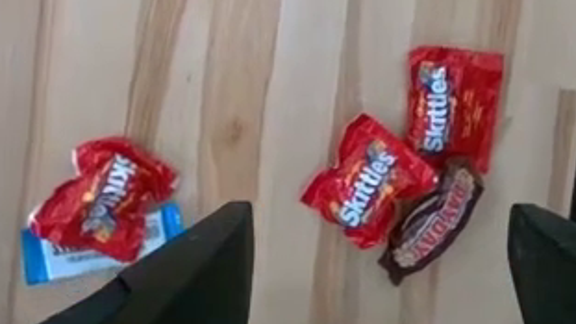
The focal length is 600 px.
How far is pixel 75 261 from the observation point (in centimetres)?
37.4

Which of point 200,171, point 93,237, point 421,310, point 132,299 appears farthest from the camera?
point 421,310

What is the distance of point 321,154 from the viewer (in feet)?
1.313

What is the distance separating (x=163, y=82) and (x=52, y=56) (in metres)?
0.067

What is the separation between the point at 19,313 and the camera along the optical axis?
0.387 m

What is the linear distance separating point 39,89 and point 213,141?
10.8 cm

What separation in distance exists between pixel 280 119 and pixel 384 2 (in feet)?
0.342

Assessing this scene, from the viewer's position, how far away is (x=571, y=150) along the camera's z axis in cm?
42.6

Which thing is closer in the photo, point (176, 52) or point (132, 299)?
point (132, 299)

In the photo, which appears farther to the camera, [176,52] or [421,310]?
[421,310]

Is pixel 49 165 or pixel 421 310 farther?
pixel 421 310

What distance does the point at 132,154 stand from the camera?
0.377 metres

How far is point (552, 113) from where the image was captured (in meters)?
0.420

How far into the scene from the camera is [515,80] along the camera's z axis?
41.2 cm

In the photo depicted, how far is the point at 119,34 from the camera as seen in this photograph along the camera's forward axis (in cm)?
37.2

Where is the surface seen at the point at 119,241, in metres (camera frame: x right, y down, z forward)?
(-0.100, 0.047, 0.371)

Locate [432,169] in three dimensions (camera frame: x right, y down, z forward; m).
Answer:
(0.095, 0.005, 0.388)

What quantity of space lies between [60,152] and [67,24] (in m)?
0.078

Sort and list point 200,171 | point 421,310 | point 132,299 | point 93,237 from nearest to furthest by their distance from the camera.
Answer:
point 132,299 < point 93,237 < point 200,171 < point 421,310

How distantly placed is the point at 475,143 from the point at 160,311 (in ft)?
1.214

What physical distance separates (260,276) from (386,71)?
0.161 meters

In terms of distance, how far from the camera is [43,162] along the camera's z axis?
1.233 ft

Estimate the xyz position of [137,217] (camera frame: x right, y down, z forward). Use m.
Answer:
(-0.090, 0.033, 0.374)
